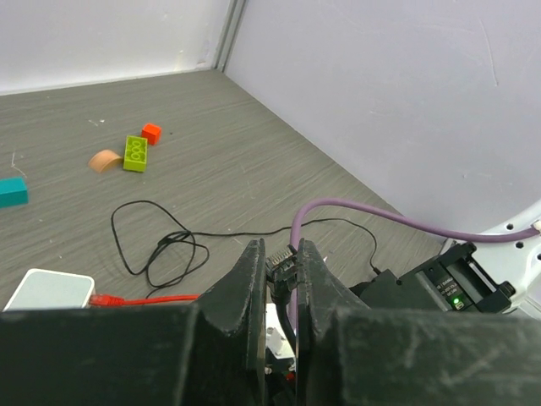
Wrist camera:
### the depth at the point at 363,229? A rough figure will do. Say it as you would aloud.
twenty-eight inches

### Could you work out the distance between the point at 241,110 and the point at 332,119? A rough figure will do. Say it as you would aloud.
eight inches

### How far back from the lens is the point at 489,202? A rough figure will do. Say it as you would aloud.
twenty-eight inches

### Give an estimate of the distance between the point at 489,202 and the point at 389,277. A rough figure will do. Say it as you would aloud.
twenty-two inches

